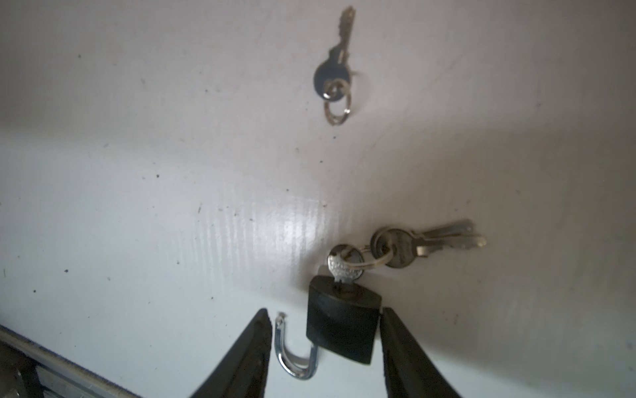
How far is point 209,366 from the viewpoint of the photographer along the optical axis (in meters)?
0.146

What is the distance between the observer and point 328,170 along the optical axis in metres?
0.095

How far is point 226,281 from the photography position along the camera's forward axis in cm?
12.6

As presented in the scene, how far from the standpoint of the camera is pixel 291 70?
9.0 centimetres

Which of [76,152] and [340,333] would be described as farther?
[76,152]

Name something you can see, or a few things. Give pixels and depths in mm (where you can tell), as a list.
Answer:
- key (344,267): 97 mm
- black padlock (340,320): 95 mm
- ring (337,120)

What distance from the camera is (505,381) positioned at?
0.093 m

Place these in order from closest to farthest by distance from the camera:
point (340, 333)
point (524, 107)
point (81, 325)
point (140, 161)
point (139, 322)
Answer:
point (524, 107), point (340, 333), point (140, 161), point (139, 322), point (81, 325)

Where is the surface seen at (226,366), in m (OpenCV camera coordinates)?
(-0.028, 0.046, 0.063)

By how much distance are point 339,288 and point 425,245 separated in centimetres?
4.1

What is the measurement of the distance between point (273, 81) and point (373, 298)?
96mm

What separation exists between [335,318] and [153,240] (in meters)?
0.119

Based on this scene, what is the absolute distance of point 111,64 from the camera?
11.6 cm

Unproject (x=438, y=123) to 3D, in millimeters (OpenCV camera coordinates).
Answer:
(40, -24, 80)

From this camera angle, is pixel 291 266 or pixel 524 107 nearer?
pixel 524 107

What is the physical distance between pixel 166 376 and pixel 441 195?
219 mm

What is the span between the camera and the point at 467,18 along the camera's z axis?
0.072 metres

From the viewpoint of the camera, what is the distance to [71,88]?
0.420ft
